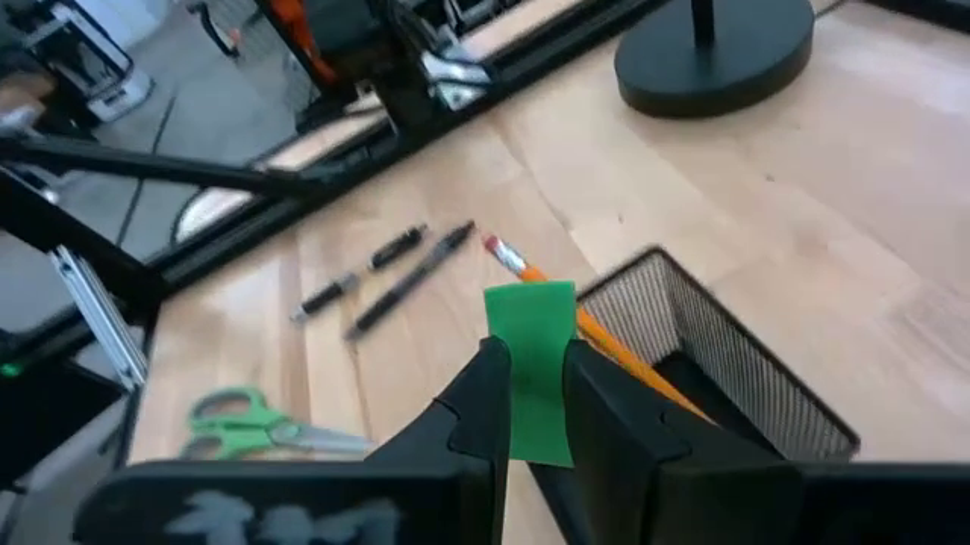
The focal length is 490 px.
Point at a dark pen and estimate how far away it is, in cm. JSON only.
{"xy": [456, 236], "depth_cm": 41.1}
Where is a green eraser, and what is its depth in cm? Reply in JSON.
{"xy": [531, 309], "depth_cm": 10.7}
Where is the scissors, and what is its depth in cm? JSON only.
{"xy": [234, 433], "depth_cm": 37.1}
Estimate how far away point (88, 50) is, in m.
4.009
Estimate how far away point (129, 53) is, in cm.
455.6
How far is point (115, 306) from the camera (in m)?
0.508
